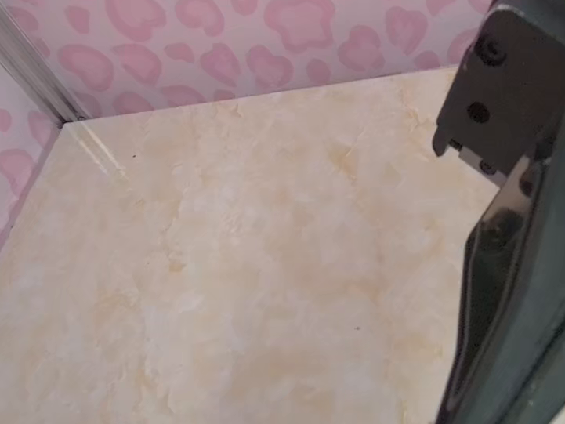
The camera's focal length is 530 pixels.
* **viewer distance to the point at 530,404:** 9.0cm
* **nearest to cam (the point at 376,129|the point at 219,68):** The point at 376,129
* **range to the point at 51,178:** 74.1cm
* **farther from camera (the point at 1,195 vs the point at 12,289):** The point at 1,195
